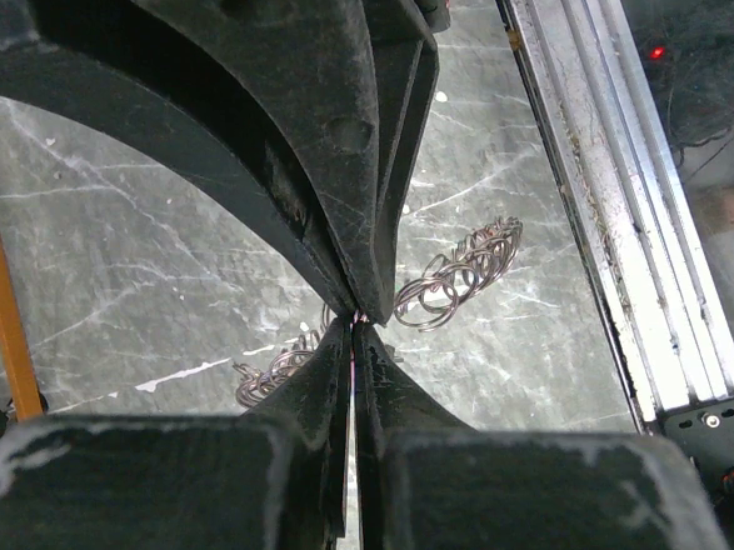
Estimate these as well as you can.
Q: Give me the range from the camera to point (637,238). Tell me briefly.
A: Seen from the camera, point (637,238) lies at a depth of 428 millimeters.
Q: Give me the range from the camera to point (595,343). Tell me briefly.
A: Seen from the camera, point (595,343) lies at a depth of 430 millimeters.
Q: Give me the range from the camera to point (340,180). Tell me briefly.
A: Seen from the camera, point (340,180) lies at a depth of 95 millimeters.
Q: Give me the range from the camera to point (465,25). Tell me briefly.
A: Seen from the camera, point (465,25) lies at a depth of 442 millimeters.
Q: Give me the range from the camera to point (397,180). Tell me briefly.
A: Seen from the camera, point (397,180) lies at a depth of 141 millimeters.
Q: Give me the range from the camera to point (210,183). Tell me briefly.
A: Seen from the camera, point (210,183) lies at a depth of 97 millimeters.
